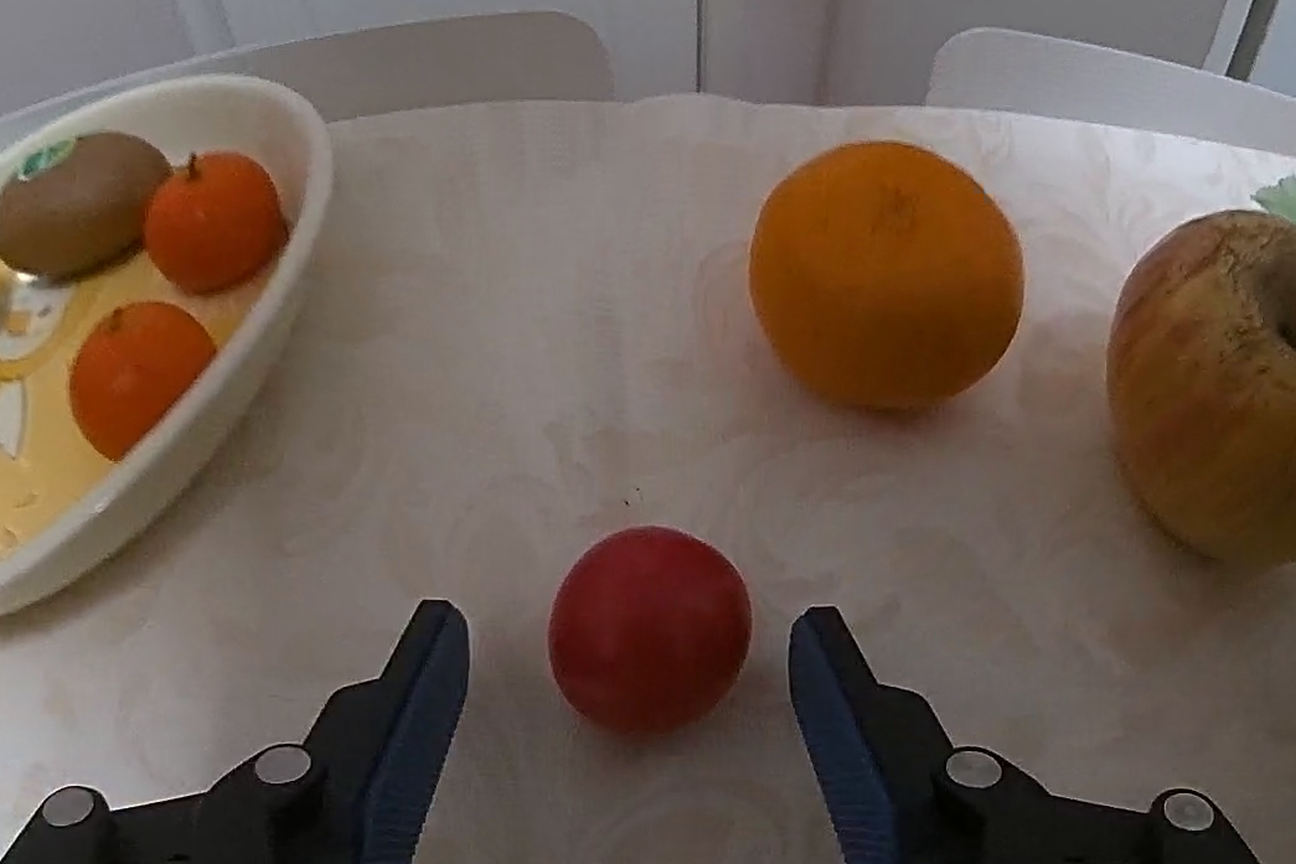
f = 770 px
| grip width for the small red fruit | 0.03 meters. |
| nearer of the kiwi and the small red fruit | The small red fruit. |
| measured distance the small red fruit at (650, 630) to the kiwi at (79, 205) | 0.20 meters. |
